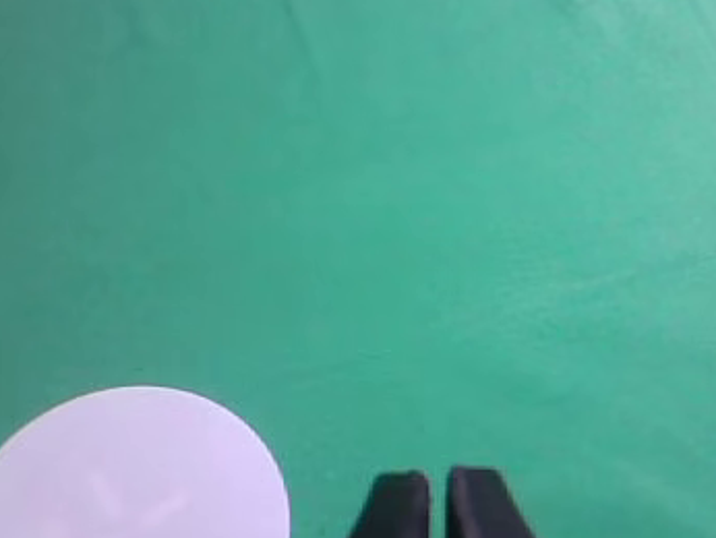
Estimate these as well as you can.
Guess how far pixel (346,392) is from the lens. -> That's 16.2 inches.
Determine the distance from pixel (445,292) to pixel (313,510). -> Looks like 4.3 inches.
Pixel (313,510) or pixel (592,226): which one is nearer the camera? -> Pixel (313,510).
